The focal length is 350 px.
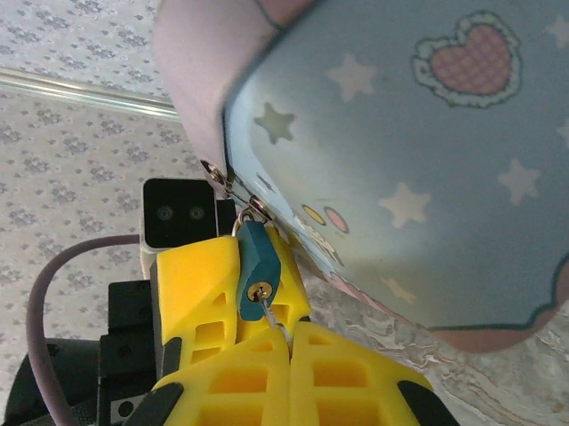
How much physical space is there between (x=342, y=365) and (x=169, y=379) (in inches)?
1.37

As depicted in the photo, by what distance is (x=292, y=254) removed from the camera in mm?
132

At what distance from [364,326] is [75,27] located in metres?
0.702

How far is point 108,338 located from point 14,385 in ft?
0.279

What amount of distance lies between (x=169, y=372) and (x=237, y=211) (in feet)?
0.375

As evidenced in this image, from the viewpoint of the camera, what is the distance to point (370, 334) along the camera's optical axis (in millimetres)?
269

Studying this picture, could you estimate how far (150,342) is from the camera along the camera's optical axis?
0.162 m

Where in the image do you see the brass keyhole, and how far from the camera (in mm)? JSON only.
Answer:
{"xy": [260, 291], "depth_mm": 109}

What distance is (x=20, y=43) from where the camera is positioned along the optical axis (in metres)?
0.656

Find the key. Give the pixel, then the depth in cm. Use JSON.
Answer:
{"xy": [272, 315], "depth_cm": 11.4}

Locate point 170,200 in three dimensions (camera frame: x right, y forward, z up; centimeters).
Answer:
(-6.6, 19.9, 0.8)

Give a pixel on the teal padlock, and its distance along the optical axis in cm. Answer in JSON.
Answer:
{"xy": [258, 264], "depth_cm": 10.4}

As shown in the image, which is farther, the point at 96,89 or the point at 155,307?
the point at 96,89

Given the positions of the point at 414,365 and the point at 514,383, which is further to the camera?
the point at 414,365

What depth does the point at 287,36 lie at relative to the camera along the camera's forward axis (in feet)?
0.140

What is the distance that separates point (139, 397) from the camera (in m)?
0.153

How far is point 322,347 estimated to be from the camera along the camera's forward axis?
7.7cm

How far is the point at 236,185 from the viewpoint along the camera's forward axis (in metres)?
0.116

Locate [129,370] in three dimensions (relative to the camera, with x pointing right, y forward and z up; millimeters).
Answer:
(-70, 153, -70)

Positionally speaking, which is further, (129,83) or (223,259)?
(129,83)
